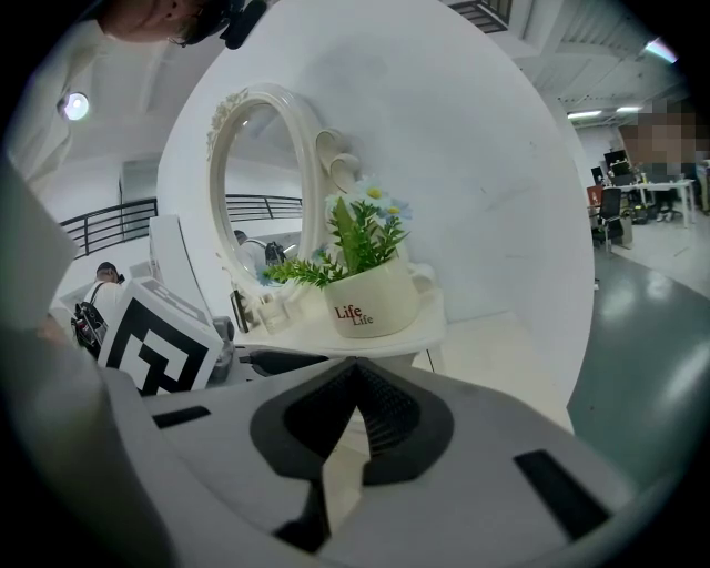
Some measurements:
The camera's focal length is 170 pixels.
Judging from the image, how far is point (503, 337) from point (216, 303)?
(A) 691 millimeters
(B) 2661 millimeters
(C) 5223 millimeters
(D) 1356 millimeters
D
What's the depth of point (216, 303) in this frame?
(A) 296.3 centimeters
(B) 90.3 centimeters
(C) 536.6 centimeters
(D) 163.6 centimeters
B
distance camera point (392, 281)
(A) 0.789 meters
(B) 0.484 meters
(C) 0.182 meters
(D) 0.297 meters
C
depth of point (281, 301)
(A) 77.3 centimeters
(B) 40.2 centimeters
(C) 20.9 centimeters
B
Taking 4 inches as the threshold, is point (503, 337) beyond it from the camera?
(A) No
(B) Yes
B
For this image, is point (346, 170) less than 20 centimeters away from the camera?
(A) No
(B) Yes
A
